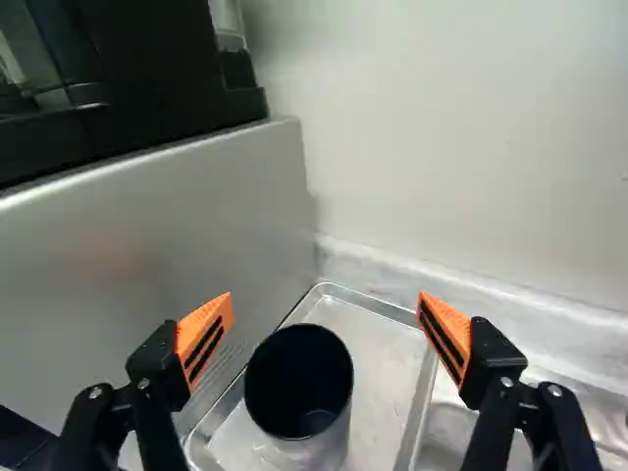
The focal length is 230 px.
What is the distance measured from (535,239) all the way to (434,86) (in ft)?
0.770

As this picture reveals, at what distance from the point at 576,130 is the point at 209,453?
54.1 centimetres

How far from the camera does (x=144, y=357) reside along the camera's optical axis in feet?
0.337

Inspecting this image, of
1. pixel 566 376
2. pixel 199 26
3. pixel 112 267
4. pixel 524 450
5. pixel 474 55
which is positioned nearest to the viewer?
pixel 112 267

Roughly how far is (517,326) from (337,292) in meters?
0.290

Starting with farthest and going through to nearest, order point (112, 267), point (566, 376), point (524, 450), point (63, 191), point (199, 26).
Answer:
point (566, 376) > point (524, 450) > point (199, 26) > point (112, 267) > point (63, 191)

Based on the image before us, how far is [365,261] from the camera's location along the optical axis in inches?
17.05

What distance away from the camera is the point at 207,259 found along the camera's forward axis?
0.240 m

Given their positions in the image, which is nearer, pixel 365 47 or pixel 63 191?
pixel 63 191

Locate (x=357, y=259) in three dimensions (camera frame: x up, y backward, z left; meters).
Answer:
(-0.028, -0.440, -0.065)

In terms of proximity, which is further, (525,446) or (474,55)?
(525,446)

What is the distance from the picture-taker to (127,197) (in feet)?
0.540

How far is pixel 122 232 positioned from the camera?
16.7cm

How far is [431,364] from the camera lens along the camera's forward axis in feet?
1.080

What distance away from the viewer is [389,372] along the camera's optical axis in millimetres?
343

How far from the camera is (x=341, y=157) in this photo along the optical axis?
378 mm

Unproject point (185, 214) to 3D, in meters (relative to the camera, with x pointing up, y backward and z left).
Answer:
(0.027, -0.206, 0.121)

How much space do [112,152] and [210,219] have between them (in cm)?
8.6

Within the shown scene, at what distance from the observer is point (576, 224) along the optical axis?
0.893 feet

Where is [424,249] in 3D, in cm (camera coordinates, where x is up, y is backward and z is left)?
(-0.8, -39.2, -17.0)

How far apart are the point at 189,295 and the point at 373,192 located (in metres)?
0.295

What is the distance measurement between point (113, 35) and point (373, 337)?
45.4cm

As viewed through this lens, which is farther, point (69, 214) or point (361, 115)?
point (361, 115)
